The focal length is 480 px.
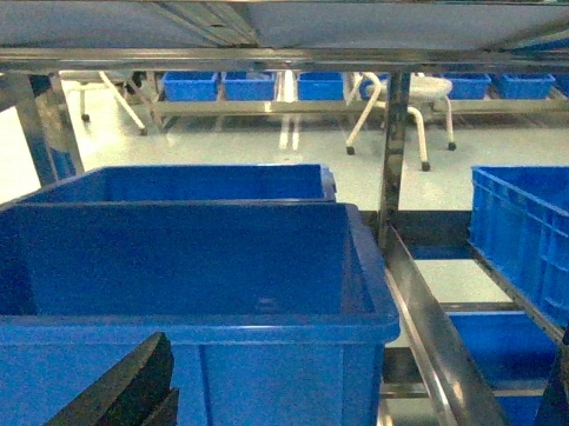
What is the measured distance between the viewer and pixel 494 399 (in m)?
0.429

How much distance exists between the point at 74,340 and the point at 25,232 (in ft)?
1.346

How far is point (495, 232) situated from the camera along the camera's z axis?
2.812 feet

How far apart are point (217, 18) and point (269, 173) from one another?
76.4 cm

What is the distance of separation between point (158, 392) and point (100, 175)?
965mm

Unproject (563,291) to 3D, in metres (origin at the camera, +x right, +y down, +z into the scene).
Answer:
(0.379, 0.106, 0.608)

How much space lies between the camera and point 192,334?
31.7cm

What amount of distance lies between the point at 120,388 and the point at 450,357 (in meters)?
0.535

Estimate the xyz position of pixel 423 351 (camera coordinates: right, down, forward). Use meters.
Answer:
(0.196, 0.196, 0.646)

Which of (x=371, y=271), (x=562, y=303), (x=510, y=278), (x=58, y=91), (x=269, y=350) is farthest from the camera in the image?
(x=58, y=91)

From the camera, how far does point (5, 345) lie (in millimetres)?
327

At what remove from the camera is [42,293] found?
68.7 centimetres

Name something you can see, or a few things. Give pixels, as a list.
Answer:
- blue crate (179,301)

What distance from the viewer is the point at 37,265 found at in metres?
0.681

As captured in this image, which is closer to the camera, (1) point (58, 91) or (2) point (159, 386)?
(2) point (159, 386)

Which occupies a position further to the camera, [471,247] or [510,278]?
[471,247]

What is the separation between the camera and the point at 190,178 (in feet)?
3.346

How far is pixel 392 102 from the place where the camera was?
89.9 centimetres
